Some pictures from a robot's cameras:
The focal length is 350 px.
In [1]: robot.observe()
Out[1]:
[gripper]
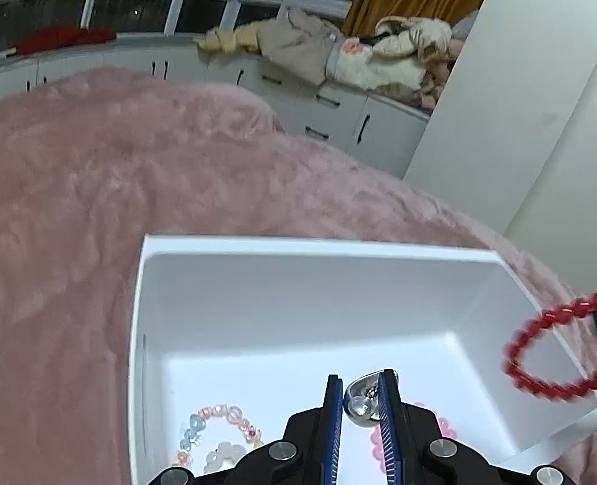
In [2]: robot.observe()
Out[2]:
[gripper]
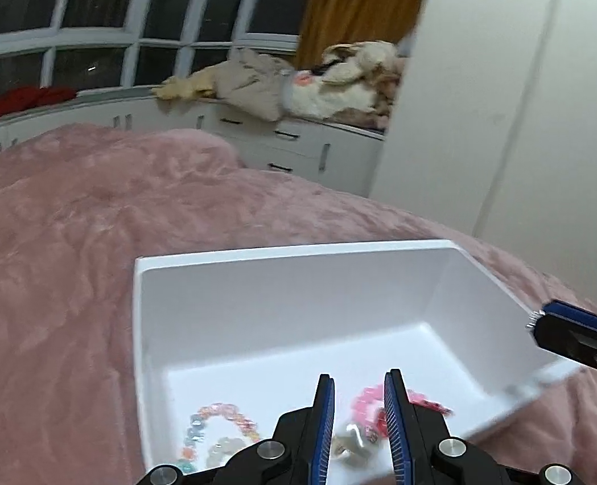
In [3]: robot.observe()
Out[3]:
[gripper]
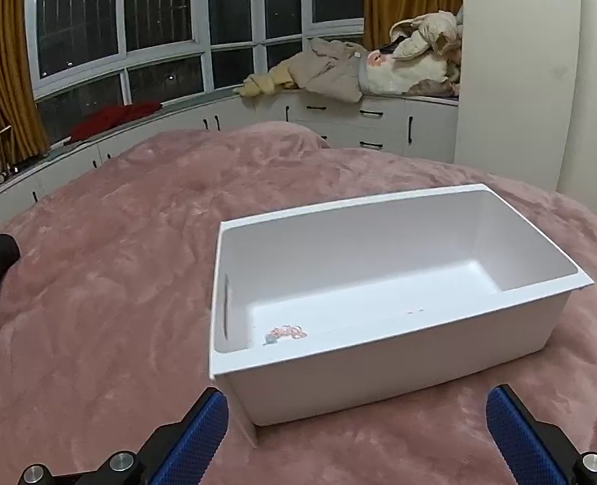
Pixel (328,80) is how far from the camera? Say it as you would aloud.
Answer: one hundred sixty-six centimetres
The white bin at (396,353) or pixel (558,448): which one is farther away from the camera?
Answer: the white bin at (396,353)
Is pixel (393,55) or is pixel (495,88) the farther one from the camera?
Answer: pixel (393,55)
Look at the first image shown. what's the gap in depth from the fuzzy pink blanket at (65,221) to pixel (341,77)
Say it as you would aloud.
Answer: one hundred eleven centimetres
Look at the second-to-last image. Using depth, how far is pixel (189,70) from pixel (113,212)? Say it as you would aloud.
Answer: two hundred sixty-two centimetres
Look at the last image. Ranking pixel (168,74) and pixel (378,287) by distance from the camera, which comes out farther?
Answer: pixel (168,74)
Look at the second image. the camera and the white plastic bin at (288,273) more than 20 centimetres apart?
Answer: yes
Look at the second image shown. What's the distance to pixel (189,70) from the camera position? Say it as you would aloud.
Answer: two hundred fifty-six centimetres
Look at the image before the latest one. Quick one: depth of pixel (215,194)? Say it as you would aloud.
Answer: fifty-five centimetres
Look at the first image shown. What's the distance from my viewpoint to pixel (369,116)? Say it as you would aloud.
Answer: one hundred forty-five centimetres
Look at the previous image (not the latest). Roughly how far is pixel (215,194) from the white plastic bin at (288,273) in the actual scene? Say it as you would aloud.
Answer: thirty-two centimetres
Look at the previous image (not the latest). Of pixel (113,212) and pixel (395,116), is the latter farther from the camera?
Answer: yes
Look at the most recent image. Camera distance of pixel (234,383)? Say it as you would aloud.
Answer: twenty-one centimetres
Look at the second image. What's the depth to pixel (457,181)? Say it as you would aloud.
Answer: one hundred three centimetres
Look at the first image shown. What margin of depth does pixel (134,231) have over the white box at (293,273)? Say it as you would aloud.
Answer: ten centimetres
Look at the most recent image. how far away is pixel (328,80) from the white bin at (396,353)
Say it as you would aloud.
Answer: one hundred seventy-one centimetres
